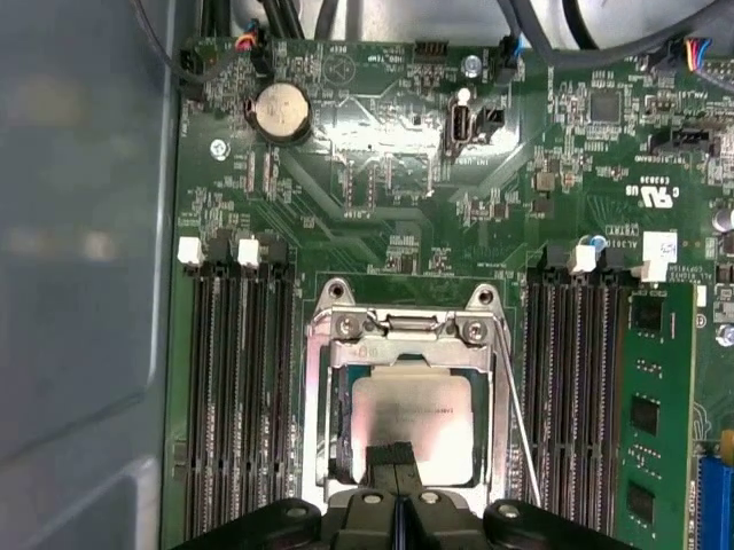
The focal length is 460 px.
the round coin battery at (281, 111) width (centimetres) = 2.5
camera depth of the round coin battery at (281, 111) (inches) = 6.6
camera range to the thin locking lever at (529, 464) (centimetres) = 16.7
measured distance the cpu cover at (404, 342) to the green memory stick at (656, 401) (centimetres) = 8.5
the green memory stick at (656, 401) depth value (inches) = 5.8
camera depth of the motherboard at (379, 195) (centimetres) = 17.2
